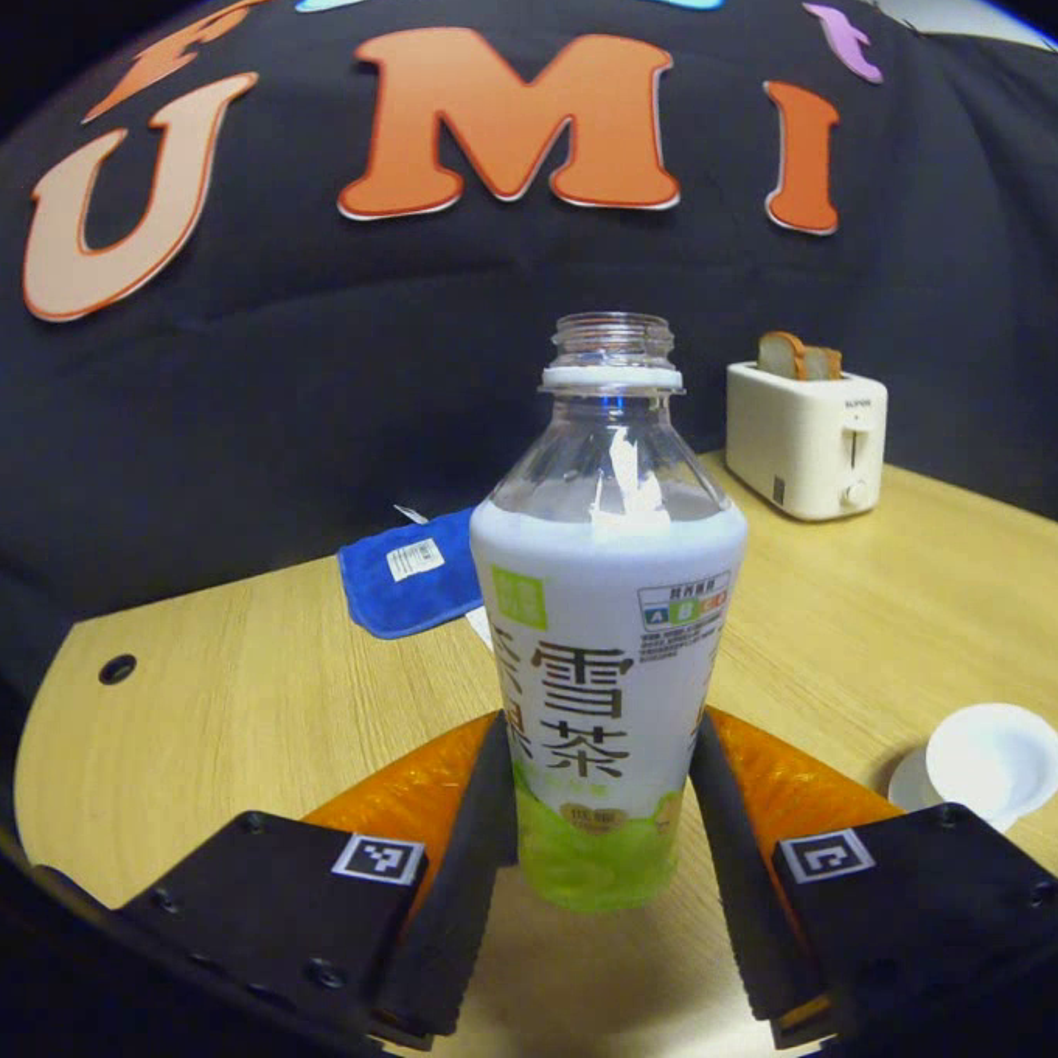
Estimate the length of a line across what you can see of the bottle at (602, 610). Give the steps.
Actual span ≈ 4.9 cm
Edges: (491, 629), (734, 589)
Apparent span = √((734 - 491)² + (629 - 589)²) = 246 px
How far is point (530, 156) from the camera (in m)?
0.391
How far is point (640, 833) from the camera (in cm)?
10.9
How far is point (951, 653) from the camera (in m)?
0.299
